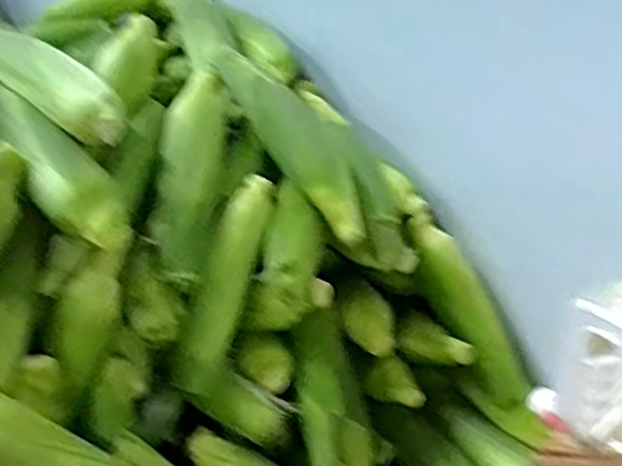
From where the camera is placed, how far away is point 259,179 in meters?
0.730

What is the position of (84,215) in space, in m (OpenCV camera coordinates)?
(-0.188, -0.014, 0.620)

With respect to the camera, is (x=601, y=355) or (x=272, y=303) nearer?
(x=601, y=355)

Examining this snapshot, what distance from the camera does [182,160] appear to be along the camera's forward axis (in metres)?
0.701

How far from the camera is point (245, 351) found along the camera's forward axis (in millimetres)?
709

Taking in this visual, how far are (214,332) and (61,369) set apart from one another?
13.3 centimetres

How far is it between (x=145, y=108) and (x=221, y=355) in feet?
0.841

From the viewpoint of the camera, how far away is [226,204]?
693 millimetres

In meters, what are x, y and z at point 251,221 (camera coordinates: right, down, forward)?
(-0.056, -0.011, 0.695)

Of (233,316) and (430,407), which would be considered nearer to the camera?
(233,316)

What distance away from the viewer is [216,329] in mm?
674

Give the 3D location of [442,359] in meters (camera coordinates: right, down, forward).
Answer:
(0.134, 0.129, 0.747)

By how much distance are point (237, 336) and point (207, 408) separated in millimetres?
80

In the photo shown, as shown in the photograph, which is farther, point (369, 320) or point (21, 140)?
point (369, 320)

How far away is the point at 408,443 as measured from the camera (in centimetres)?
77.5

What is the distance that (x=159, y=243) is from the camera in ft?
2.153

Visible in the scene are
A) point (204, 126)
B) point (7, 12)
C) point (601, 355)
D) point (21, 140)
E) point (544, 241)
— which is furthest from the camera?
point (7, 12)

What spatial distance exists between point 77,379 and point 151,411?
7.1 cm

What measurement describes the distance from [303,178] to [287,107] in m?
0.082

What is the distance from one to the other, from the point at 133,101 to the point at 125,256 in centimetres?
17.4

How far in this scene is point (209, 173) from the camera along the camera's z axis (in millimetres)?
701

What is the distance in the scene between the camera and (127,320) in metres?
0.653

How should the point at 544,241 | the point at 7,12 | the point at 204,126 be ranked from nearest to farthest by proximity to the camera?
1. the point at 204,126
2. the point at 544,241
3. the point at 7,12
